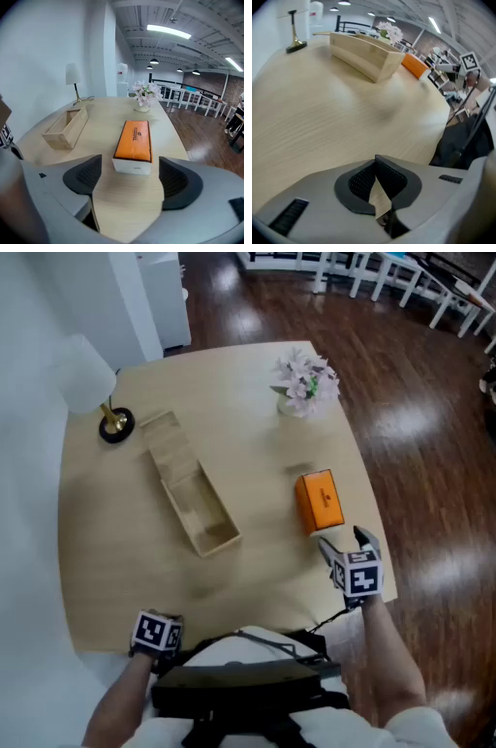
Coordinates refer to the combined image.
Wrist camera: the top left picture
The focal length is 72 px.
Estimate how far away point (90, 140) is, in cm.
25.7
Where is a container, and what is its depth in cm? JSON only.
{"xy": [66, 127], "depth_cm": 19.2}
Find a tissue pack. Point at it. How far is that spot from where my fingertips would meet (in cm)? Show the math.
Where the fingertips would meet: pixel (127, 155), depth: about 10.7 cm
Tissue pack: pixel (133, 145), depth: about 16.3 cm
Forward = object depth - fingertip depth = 16.3 - 10.7 = 5.6 cm
Right of the fingertips: about 1.0 cm
Down from the fingertips: about 0.1 cm
Straight-line distance = sqrt(forward^2 + right^2 + down^2) = sqrt(5.6^2 + 1.0^2 + 0.1^2) = 5.7 cm
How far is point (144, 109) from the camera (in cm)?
45.1
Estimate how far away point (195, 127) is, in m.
1.521
